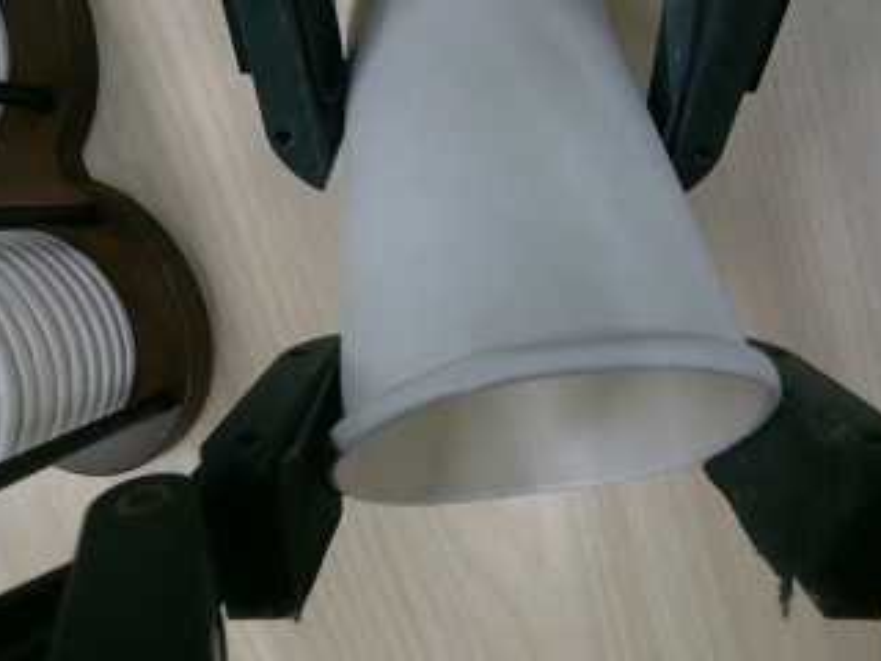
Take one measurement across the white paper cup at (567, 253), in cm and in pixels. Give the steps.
Real size ≈ 4.4 cm
Edge pixels: (345, 253), (708, 253)
Size in the image = 708 − 345 = 363 px
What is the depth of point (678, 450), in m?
0.088
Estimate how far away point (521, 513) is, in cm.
18.8
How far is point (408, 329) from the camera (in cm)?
6.1
